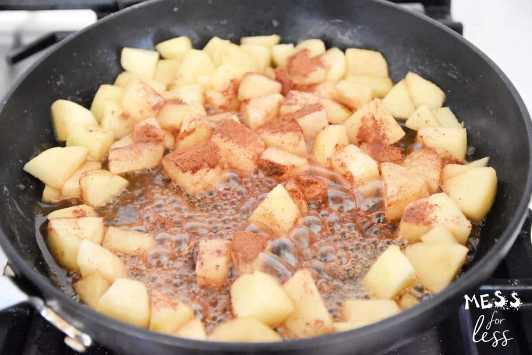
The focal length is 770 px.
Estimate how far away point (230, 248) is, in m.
0.34
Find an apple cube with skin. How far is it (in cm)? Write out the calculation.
Position in the image: (433, 218)
Edge pixels: (401, 218), (467, 219)
Apparent size = √((467 - 401)² + (219 - 218)²) = 66 px
Physical size ≈ 3.0 cm
Distance from the camera = focal length × physical size / apparent size = 770 × 3.0 / 66 = 35.0 cm
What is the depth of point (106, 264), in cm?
33.9
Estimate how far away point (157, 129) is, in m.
0.40
